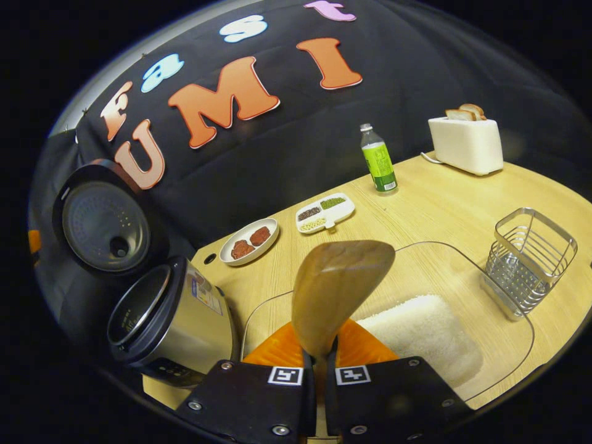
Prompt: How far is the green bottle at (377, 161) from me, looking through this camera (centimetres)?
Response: 41.8 cm

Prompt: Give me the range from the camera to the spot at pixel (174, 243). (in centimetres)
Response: 79.9 cm

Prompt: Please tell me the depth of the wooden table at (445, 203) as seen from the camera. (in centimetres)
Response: 32.4 cm

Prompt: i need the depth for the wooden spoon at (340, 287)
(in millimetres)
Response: 69 mm

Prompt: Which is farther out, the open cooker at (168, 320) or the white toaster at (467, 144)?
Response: the white toaster

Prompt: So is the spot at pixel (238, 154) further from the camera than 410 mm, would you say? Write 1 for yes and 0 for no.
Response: 1

